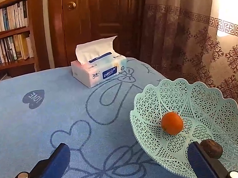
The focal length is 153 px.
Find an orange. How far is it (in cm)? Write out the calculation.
Position in the image: (171, 123)
Endpoints: (164, 131), (180, 116)
Apparent size = √((180 − 164)² + (131 − 116)²) = 22 px
Real size ≈ 3.6 cm
Depth = focal length × real size / apparent size = 153 × 3.6 / 22 = 25.0 cm
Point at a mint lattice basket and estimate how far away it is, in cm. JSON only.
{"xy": [224, 106], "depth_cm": 26.8}
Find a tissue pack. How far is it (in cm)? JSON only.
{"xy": [98, 71], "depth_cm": 36.0}
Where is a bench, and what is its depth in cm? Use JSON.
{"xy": [6, 135], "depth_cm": 22.5}
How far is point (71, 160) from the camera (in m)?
0.21
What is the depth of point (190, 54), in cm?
87.2
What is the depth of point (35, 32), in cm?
89.7
